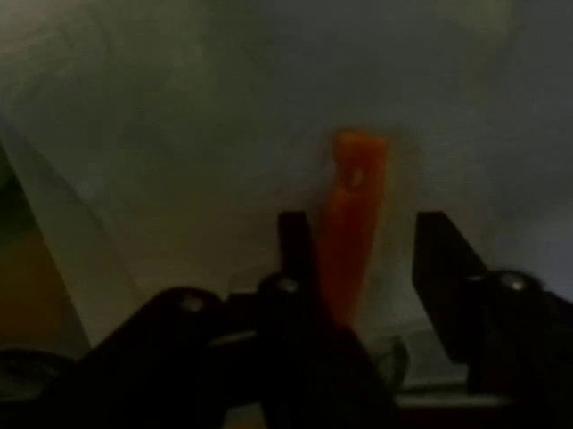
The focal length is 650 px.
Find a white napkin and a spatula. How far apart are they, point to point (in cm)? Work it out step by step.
White napkin: pixel (477, 73), depth ≈ 14.3 cm
Spatula: pixel (356, 196), depth ≈ 15.2 cm
Gap across the image ≈ 3.7 cm
Depth gap = 15.2 - 14.3 = 0.9 cm
Straight-line distance = √(gap across the image² + depth gap²) = √(3.7² + 0.9²) = 3.8 cm
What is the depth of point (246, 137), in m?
0.144
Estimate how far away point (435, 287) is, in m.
0.154
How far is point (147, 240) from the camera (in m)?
0.157
